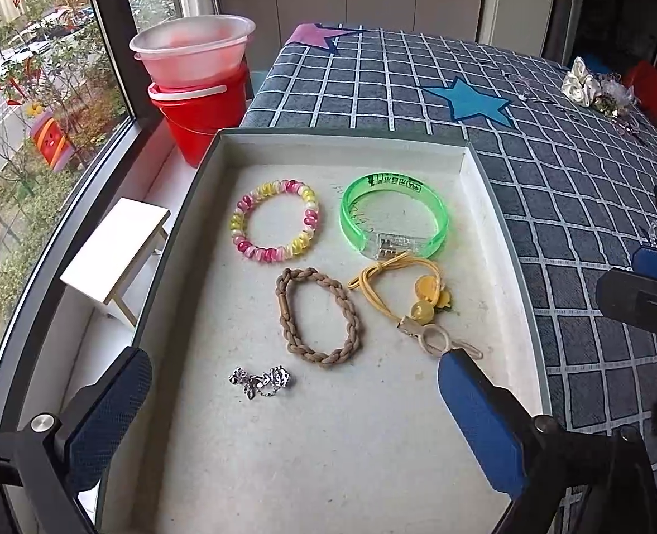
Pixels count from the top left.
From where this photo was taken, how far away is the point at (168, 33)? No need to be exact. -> approx. 89 cm
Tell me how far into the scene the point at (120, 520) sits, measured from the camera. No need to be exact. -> approx. 11 cm
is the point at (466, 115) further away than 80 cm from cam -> no
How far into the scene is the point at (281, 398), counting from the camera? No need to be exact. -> approx. 17 cm
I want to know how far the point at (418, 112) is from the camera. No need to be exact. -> approx. 34 cm
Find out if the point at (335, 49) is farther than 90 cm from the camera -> no
